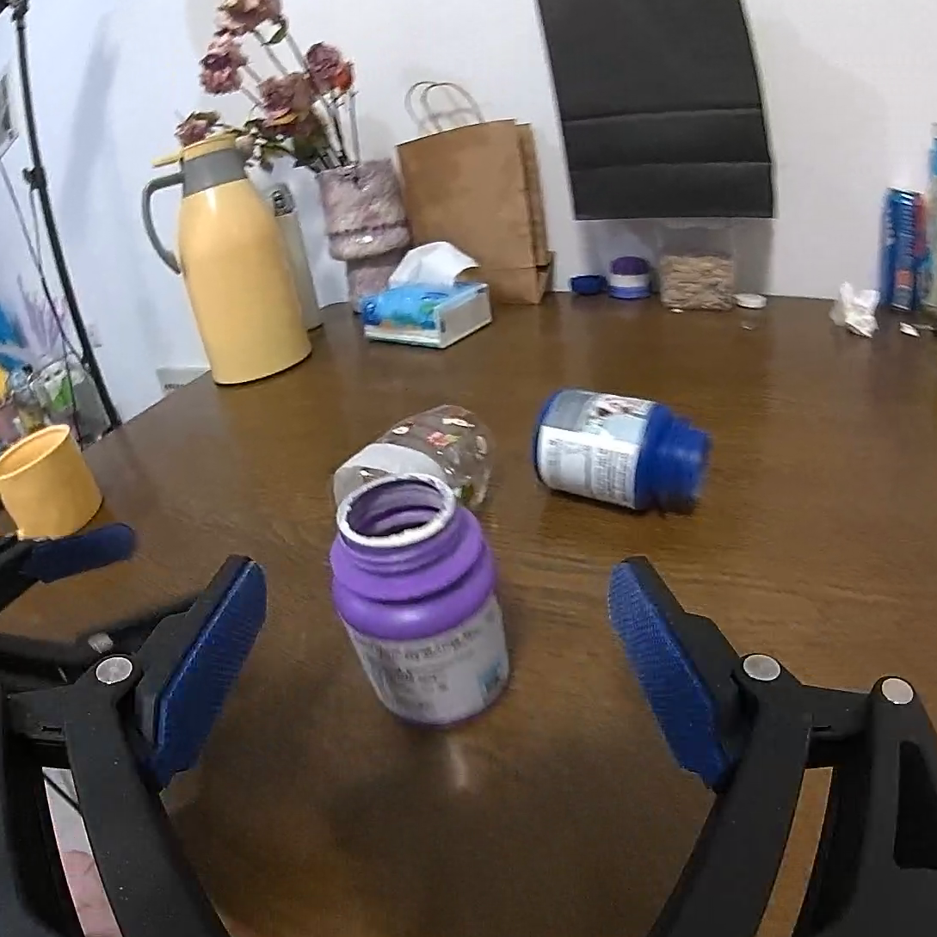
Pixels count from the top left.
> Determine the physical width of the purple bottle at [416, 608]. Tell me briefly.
The purple bottle at [416, 608] measures 57 mm across.
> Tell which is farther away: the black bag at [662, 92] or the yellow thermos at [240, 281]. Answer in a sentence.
Of the black bag at [662, 92] and the yellow thermos at [240, 281], the more remote from the camera is the yellow thermos.
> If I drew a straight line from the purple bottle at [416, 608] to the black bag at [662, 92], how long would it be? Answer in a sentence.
In the real scene, the purple bottle at [416, 608] and the black bag at [662, 92] are separated by 581 mm, point to point.
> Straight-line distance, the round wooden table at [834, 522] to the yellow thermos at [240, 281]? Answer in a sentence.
The actual distance between the round wooden table at [834, 522] and the yellow thermos at [240, 281] is close to 623 mm.
